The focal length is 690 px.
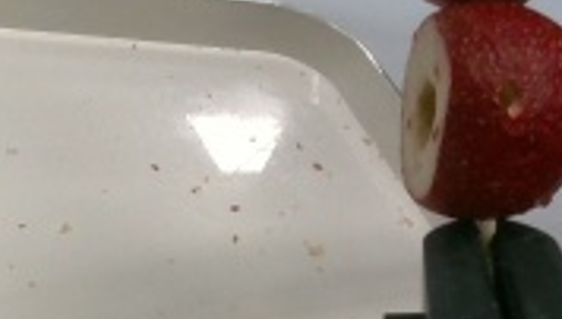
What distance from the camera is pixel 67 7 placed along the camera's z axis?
0.767 feet

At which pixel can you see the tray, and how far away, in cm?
(93, 178), 18.9 cm

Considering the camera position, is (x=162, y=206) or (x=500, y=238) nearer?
(x=500, y=238)

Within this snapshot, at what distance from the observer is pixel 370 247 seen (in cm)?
19.9

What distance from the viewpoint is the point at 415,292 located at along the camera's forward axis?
7.51 inches

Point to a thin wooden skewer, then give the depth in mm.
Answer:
[484,228], 99 mm

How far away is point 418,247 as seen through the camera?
20.6cm

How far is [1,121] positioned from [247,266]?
0.07m

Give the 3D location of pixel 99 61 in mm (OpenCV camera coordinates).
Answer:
(-54, -29, 230)

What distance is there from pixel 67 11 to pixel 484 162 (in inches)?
6.99

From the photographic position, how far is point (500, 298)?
85 mm

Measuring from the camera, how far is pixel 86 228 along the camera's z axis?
175 millimetres

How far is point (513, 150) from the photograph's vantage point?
0.09m

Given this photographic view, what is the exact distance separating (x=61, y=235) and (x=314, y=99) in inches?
4.36

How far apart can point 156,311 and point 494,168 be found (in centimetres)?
9.8

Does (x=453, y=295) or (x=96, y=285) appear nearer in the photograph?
(x=453, y=295)

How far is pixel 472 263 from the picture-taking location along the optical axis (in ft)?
0.29

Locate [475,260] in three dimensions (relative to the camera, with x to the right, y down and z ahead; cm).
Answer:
(2.6, 1.3, 8.9)

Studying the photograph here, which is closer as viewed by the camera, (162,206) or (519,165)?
(519,165)
